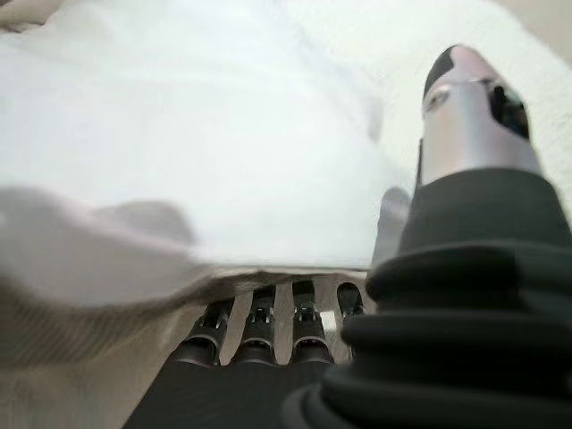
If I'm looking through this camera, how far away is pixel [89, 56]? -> 6.7 in.
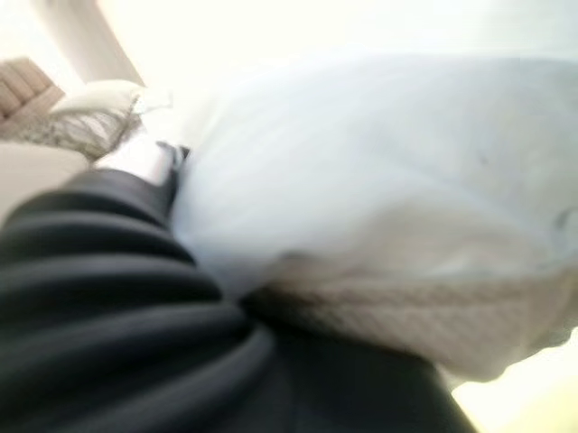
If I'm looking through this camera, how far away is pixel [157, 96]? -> 45.9 in.
